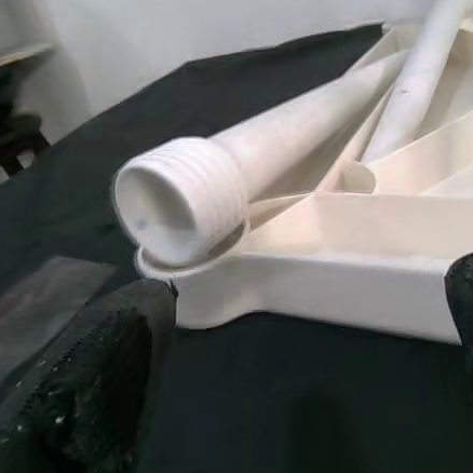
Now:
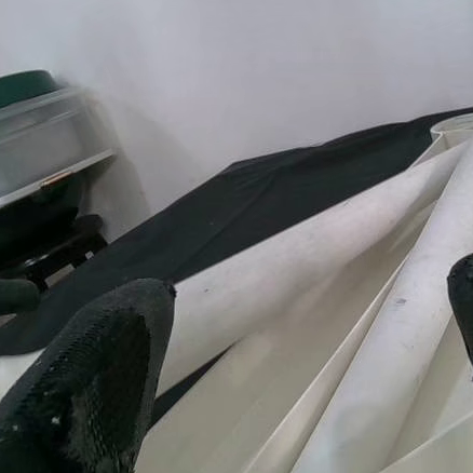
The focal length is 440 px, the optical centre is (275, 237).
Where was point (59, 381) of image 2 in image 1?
on the gripper
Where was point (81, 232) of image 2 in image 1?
[17, 129]
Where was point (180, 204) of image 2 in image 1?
[145, 93]
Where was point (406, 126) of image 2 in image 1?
[351, 33]
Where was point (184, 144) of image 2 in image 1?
[138, 40]
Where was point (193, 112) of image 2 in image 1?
[150, 9]
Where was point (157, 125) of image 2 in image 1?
[109, 19]
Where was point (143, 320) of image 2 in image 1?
on the gripper
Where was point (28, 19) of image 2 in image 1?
out of view
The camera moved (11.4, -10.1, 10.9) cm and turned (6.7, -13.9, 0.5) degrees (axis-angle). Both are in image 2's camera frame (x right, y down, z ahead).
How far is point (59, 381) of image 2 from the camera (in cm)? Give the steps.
Same point in image 1: it moves with the camera, so can't triangulate
Depth ≈ 6.1 cm
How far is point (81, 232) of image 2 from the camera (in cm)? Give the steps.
Same point in image 1: (17, 129)
Lens distortion: small
Without the rotation = (17, 129) rotated by (-6.7, 13.9, -0.5) degrees = (148, 192)
Parallax in x = 148 − 81 = 67 px
Pixels from centre = 148 − 275 = -127 px
Depth = (focal length × move right − pixels from centre × move ahead) ÷ parallax = (440 × 11.4 − (-127) × 10.9) ÷ 67 = (5016 − (-1384.3)) ÷ 67 = 6400.3 ÷ 67 = 95.5 cm
